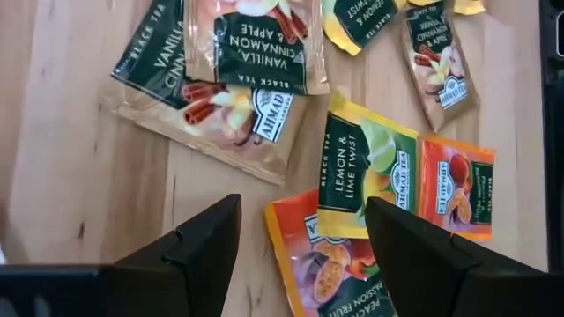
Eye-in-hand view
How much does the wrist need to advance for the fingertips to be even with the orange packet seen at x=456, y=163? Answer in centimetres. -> 7.9 centimetres.
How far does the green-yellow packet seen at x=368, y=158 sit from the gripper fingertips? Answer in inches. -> 2.2 inches.
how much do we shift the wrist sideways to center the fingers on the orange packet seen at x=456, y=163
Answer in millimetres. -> Right: 104 millimetres.
